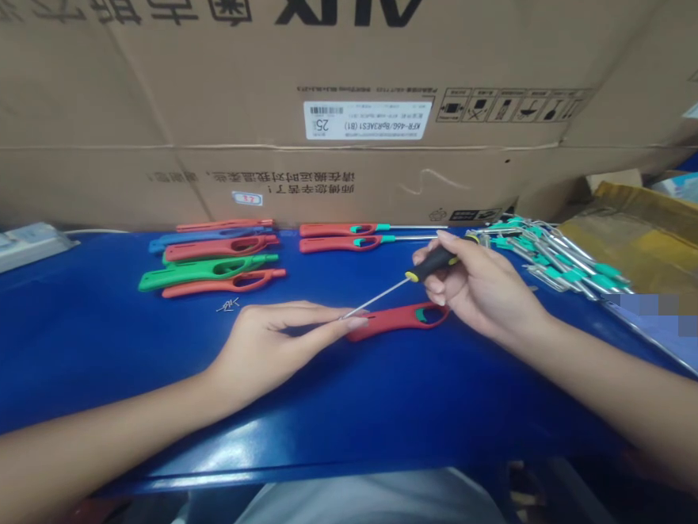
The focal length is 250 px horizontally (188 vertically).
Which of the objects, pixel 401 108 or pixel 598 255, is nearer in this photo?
pixel 401 108

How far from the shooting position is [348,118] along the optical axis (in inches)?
11.74

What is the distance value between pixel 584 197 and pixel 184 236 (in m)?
0.669

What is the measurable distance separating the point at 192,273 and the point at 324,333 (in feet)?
0.698

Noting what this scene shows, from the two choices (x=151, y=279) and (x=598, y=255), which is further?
(x=598, y=255)

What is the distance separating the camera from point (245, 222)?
1.364 feet

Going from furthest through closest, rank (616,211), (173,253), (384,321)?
1. (616,211)
2. (173,253)
3. (384,321)

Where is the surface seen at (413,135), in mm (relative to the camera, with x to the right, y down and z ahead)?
(80, -208, 324)

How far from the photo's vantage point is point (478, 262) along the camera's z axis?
20.7 centimetres

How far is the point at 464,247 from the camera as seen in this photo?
21.3cm

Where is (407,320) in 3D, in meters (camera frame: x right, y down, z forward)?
(0.066, 0.087, 0.289)

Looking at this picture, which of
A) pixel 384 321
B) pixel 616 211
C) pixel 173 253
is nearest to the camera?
pixel 384 321

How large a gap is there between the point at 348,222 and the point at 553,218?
0.390 metres

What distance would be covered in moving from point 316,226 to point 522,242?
0.348 meters

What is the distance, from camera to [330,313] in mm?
205

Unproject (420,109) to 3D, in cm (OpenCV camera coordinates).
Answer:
(8.1, -23.0, 29.8)

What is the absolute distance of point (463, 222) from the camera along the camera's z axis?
18.65 inches

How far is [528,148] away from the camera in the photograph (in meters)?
0.356

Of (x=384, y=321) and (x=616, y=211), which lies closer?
(x=384, y=321)

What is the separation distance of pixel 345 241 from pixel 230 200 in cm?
19.8

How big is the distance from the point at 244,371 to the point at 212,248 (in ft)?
0.806

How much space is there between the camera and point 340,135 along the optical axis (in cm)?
31.5

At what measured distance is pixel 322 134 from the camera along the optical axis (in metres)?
0.312
